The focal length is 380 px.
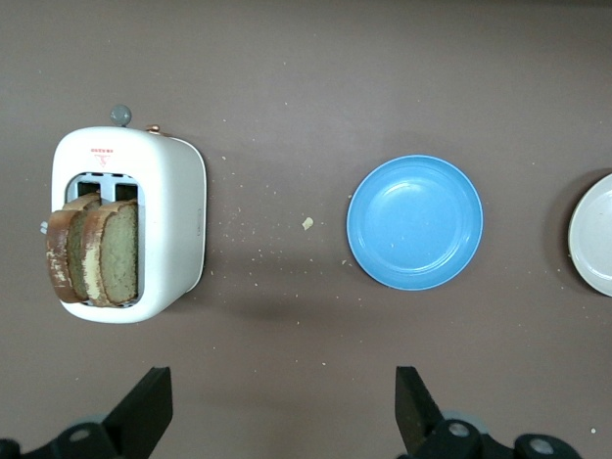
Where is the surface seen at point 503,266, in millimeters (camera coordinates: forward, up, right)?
(579, -57, 305)

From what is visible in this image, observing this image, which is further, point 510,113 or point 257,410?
point 257,410

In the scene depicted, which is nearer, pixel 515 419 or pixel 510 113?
pixel 510 113

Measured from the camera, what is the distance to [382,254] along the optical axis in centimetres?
57.1

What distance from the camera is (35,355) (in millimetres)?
607

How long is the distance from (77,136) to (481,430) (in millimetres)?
714

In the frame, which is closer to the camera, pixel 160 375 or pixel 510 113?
pixel 160 375

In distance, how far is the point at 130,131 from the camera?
1.358ft

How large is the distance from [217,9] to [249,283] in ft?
1.321

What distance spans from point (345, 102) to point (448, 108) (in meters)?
0.153

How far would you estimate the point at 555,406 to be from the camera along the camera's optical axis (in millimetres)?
605

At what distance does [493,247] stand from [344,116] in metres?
0.301

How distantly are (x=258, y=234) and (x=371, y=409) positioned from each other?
0.338m

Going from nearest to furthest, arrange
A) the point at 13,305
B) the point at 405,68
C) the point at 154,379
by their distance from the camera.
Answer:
the point at 154,379 < the point at 405,68 < the point at 13,305

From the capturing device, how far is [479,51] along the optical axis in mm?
543

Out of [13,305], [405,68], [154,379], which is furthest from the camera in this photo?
[13,305]

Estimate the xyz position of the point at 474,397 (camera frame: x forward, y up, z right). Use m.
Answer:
(0.606, -0.273, 0.272)

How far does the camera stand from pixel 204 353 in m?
0.603

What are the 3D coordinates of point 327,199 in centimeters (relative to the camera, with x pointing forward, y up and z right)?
(57.1, 4.6, 3.2)

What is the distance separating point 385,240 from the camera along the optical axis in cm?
56.9

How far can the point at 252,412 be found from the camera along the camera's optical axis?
614 millimetres

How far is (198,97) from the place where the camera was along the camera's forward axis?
55.5 centimetres

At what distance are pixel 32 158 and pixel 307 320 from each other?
1.587 feet
